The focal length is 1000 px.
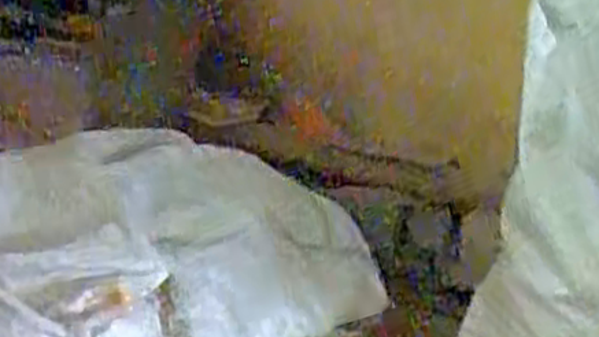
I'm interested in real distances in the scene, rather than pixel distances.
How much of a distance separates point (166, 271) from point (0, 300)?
0.251 metres

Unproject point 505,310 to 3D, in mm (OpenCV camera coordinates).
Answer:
(292, 202, 1424)

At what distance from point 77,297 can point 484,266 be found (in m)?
0.594

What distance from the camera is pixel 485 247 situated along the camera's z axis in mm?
1494

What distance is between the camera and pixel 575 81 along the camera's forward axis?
1.286m

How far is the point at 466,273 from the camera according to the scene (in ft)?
4.944

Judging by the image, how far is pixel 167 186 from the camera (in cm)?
153.2

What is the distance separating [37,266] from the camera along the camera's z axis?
4.643 ft

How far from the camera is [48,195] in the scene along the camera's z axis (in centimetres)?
146.9

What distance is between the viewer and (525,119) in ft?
4.353

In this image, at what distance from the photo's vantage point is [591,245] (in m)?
1.363

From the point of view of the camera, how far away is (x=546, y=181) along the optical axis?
4.494 ft

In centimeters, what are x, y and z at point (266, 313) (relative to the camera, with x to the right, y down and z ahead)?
(-4.8, 21.0, 144.5)

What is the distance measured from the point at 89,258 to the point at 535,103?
643mm

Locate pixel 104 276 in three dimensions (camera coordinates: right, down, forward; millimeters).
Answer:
(-272, 150, 1382)
